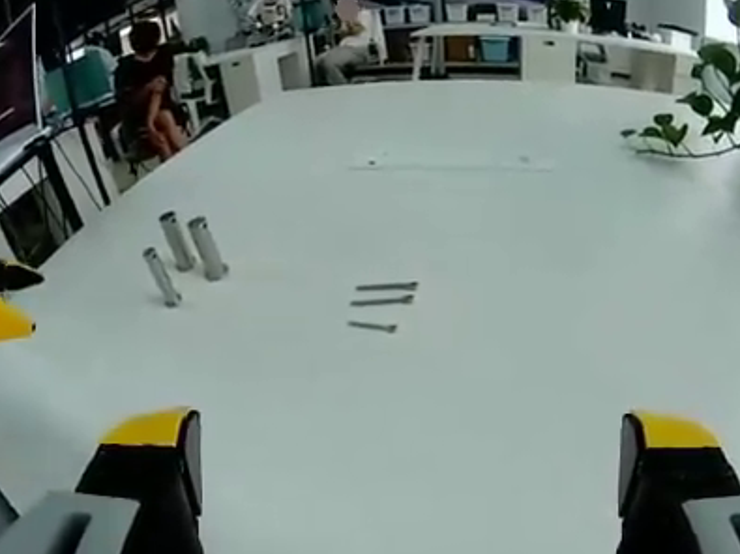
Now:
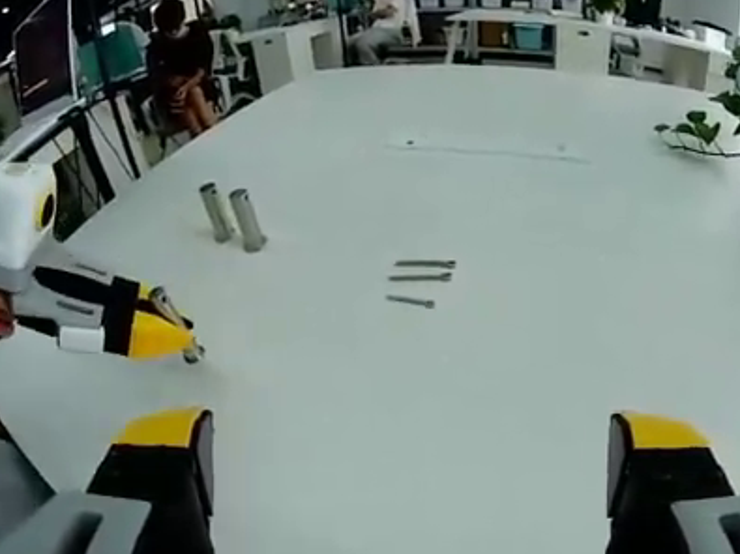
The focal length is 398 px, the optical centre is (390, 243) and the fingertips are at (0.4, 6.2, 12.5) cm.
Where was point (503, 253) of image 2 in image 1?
[467, 270]
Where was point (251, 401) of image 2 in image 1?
[215, 436]
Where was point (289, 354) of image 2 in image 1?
[251, 387]
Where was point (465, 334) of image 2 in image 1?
[431, 356]
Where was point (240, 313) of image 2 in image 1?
[203, 347]
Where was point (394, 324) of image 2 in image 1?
[359, 352]
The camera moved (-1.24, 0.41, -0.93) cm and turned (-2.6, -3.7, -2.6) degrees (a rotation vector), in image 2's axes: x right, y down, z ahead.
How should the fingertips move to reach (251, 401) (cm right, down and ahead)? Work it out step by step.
In image 1: (215, 436)
Lens distortion: too large to triangulate
Estimated depth ≈ 25.1 cm
Right of the camera ≈ -9.7 cm
Down from the camera ≈ 11.1 cm
From the fingertips = (right, down, depth) − fingertips = (-9.7, 11.1, 25.1) − (0.4, 6.2, 12.5) = (-10.1, 4.9, 12.6) cm
If I closed now, would that point be between the fingertips? no
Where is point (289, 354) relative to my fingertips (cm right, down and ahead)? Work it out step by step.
In image 1: (251, 387)
Lens distortion: too large to triangulate
Estimated depth ≈ 28.3 cm
Right of the camera ≈ -7.6 cm
Down from the camera ≈ 8.4 cm
From the fingertips = (right, down, depth) − fingertips = (-7.6, 8.4, 28.3) − (0.4, 6.2, 12.5) = (-8.0, 2.2, 15.8) cm
If I closed now, would that point be between the fingertips? no
